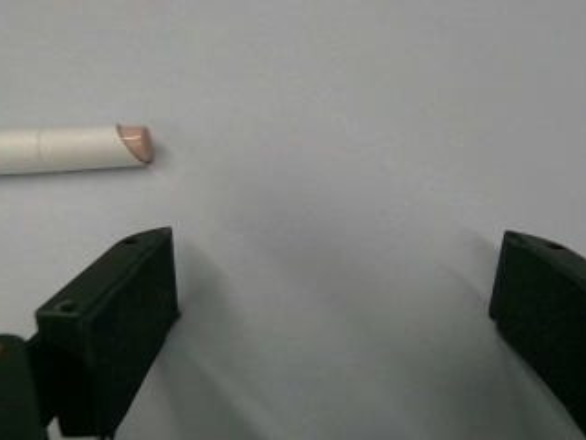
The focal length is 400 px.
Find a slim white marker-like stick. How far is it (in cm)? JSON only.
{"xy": [48, 151], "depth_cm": 11.1}
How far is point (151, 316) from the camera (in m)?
0.075
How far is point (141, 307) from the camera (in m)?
0.071
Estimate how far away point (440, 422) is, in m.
0.090
